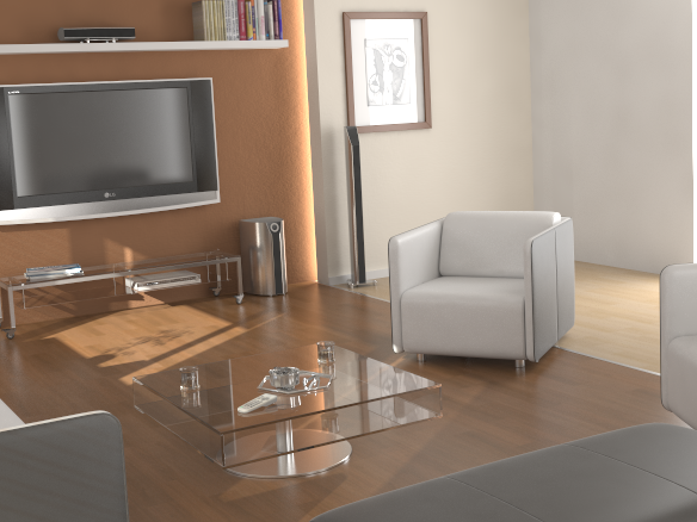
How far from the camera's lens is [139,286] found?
6.96 meters

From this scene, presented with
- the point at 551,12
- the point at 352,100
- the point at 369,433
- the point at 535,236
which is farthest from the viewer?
the point at 551,12

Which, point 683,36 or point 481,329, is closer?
point 481,329

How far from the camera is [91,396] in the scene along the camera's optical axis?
204 inches

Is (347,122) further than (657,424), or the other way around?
(347,122)

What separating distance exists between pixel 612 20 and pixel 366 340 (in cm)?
332

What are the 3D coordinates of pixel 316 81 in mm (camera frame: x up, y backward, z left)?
(1300, -7625, 228)

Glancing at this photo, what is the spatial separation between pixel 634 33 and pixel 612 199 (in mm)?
1240

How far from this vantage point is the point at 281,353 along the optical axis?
4.60 m

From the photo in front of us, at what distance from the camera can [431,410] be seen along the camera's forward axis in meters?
4.06

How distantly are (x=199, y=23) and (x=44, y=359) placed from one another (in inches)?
103

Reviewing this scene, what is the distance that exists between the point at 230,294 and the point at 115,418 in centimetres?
504

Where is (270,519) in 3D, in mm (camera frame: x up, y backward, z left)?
(-865, -3579, 261)

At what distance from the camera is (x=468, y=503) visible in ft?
8.93

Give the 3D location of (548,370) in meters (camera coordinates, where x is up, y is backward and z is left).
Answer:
(-0.54, -5.23, -0.99)

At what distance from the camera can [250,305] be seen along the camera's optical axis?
722cm

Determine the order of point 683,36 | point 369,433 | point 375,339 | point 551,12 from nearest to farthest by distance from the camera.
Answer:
point 369,433 → point 375,339 → point 683,36 → point 551,12

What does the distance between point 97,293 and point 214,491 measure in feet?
11.0

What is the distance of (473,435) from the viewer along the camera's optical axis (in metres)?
4.31

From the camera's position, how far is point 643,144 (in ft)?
24.9

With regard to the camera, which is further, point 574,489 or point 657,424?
point 657,424

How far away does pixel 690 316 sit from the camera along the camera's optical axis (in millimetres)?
4227

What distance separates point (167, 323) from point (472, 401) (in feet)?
8.65
